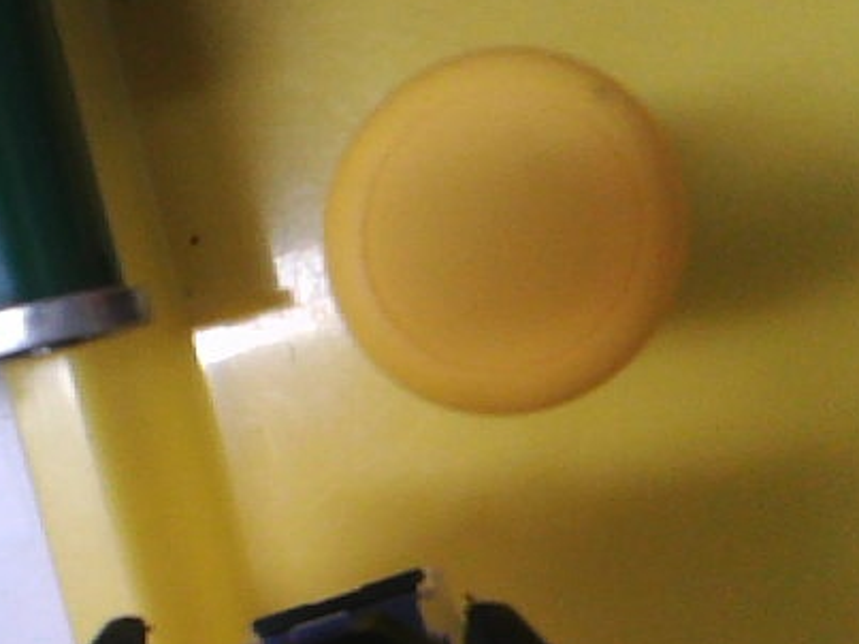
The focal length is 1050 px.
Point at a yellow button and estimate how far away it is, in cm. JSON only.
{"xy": [508, 207], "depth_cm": 11.4}
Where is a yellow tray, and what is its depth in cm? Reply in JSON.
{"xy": [744, 529], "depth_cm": 18.5}
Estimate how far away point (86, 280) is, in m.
0.134
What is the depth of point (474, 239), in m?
0.115
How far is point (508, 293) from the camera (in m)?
0.115
